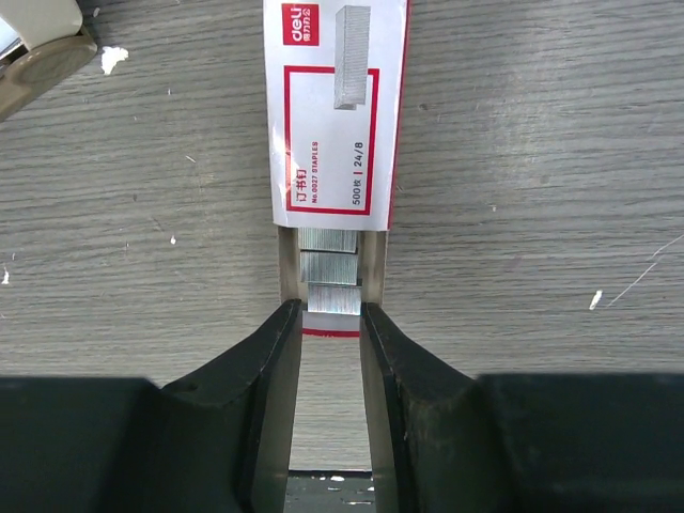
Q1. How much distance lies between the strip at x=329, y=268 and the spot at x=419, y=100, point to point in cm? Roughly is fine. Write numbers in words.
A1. Six centimetres.

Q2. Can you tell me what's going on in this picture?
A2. A dark two-fingered gripper is at the end of a partly open white and red box of Deli staples on a grey wood-grain surface, with part of a cream and tan object in the top left corner.

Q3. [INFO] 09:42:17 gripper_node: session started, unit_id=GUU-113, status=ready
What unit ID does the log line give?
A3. The unit ID is GUU-113.

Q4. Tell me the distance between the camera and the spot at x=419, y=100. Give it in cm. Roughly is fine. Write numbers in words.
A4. Thirteen centimetres.

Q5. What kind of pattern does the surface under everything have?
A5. It has a grey wood-grain pattern with fine streaks running across it.

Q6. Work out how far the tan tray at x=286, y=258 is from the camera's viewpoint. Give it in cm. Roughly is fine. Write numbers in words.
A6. Sixteen centimetres.

